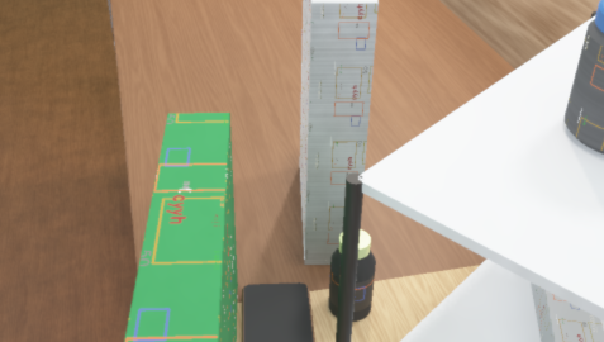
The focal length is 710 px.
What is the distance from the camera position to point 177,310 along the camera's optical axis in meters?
0.445

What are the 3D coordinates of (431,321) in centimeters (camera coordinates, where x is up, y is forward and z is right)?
(-15.0, 72.2, 12.9)

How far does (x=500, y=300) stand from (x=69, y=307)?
1.140m

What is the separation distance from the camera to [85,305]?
1608 millimetres

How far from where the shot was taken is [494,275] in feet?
2.550

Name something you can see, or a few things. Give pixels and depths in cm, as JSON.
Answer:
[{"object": "box", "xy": [186, 299], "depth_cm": 45.3}]

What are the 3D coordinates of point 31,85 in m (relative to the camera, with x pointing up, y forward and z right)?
(0.296, 2.436, -0.941)

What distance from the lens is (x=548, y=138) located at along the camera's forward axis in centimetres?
54.8

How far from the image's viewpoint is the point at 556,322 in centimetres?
67.3

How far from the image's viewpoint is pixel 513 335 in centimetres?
71.0

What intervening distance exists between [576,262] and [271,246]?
0.436m

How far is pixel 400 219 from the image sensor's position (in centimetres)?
86.6

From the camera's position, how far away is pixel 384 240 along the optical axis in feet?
2.738
